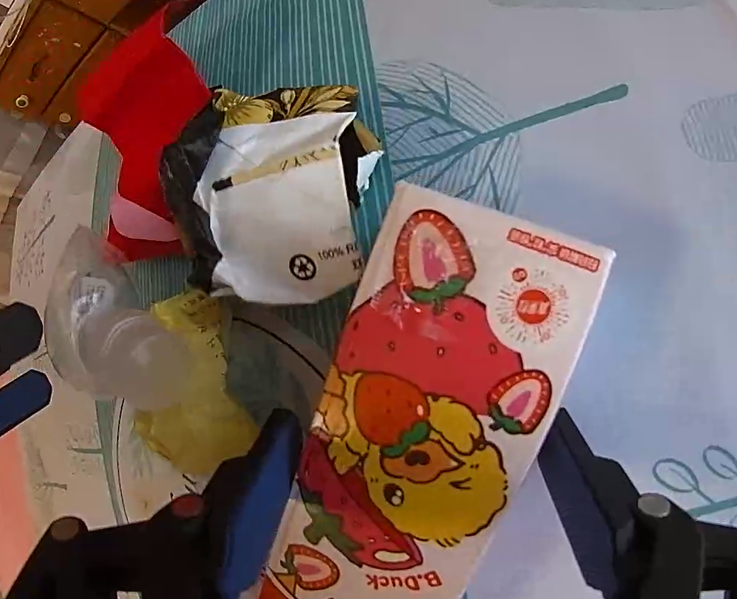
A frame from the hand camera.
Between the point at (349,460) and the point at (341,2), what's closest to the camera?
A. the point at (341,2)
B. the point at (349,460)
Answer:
B. the point at (349,460)
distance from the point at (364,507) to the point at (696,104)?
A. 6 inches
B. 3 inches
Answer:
A. 6 inches
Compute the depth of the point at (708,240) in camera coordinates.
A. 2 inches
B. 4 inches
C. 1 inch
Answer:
B. 4 inches
